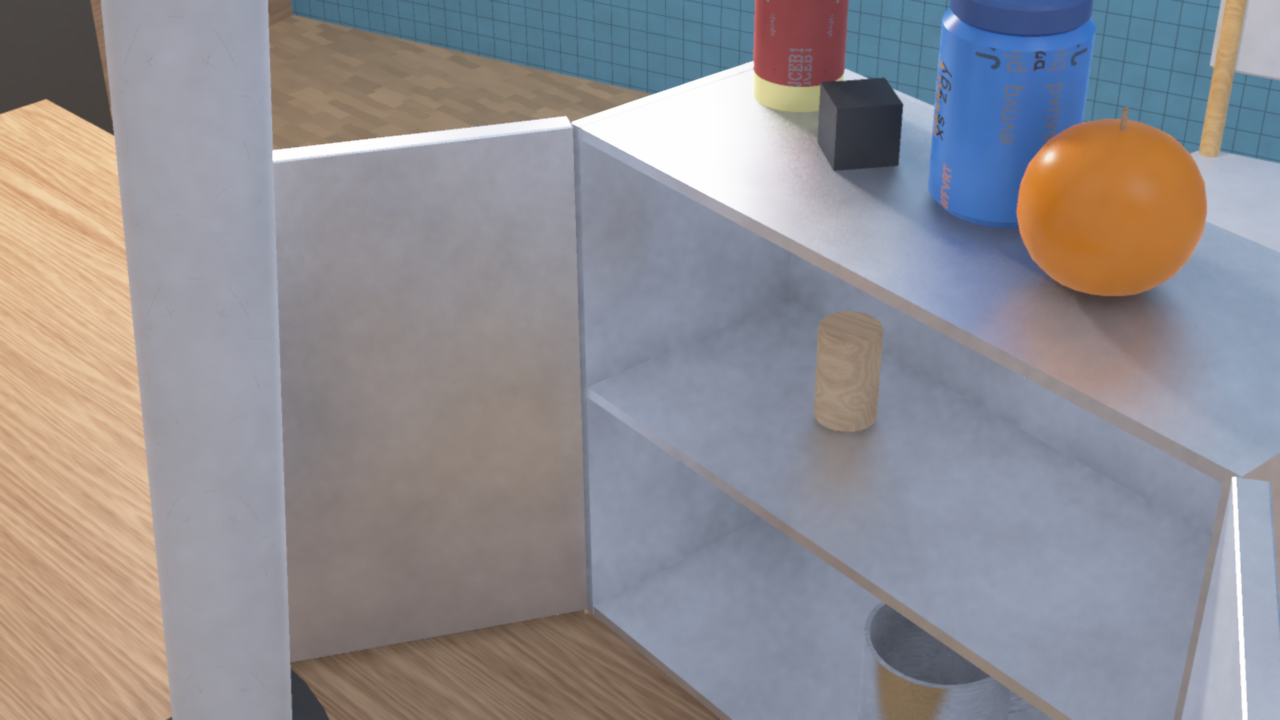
**depth from camera for the cylinder at pixel x=848, y=371
I need it in cm. Just the number.**
98.0

**From the cylinder at pixel x=848, y=371, how far is the block at pixel x=859, y=124, in cm? Just the number.**
15.2

**From this vantage point, how far off is the block at pixel x=859, y=124, in cm? Just the number.**
89.6

**Can you tell how far the spot at pixel x=1127, y=533 is from the camera, in cm? Just the number.**
92.2

